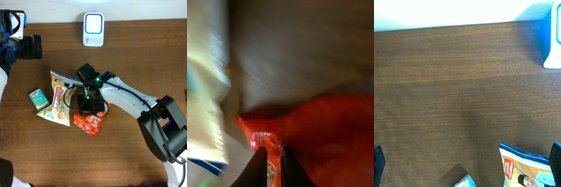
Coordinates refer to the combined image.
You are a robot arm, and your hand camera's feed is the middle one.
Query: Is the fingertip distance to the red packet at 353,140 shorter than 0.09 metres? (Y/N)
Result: Y
